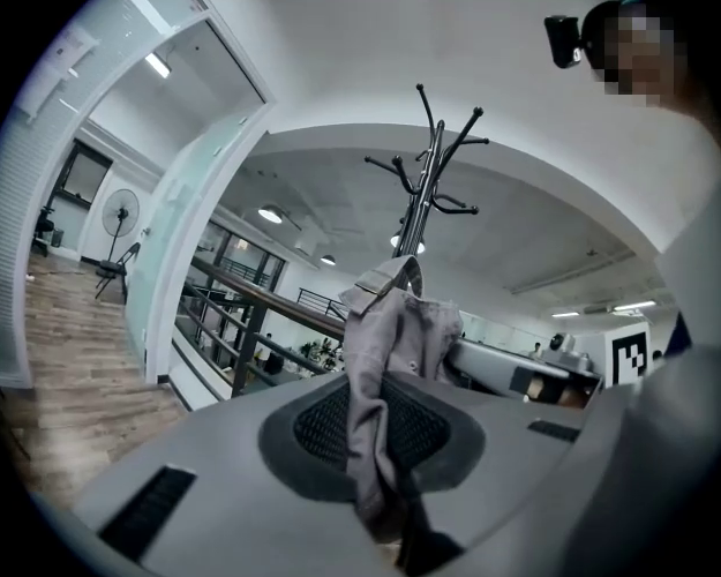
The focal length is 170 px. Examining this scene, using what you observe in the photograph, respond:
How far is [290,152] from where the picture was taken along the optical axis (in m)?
2.507

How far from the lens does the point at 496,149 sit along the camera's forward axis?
0.679 metres

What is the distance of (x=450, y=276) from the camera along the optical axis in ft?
18.237

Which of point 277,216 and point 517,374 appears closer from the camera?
point 517,374

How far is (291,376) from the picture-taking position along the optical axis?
6.211m

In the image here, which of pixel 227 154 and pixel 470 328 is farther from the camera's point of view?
pixel 470 328

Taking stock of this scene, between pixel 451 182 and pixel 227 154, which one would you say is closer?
pixel 227 154

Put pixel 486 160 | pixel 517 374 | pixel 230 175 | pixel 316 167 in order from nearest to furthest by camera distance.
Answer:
pixel 517 374 < pixel 486 160 < pixel 230 175 < pixel 316 167

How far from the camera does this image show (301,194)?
3.810 meters

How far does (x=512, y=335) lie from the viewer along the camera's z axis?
5142 mm

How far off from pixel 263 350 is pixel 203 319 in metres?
2.384

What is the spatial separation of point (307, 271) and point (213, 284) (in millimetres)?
3384

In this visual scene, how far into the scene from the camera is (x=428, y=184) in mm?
370

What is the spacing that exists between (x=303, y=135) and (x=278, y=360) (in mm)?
7028

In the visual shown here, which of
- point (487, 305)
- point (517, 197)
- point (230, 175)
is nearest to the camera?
point (230, 175)

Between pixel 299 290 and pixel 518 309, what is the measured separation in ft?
27.480

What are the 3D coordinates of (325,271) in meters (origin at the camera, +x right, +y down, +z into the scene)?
(-1.330, -0.644, 6.609)

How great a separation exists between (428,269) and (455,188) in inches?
138.73

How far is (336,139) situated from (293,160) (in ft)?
7.799

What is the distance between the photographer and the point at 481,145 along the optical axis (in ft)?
2.324

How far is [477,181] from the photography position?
2097 mm

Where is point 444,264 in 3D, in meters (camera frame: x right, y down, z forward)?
(2.891, -0.815, 5.602)

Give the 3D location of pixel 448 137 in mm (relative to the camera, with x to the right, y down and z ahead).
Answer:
(510, -887, 763)
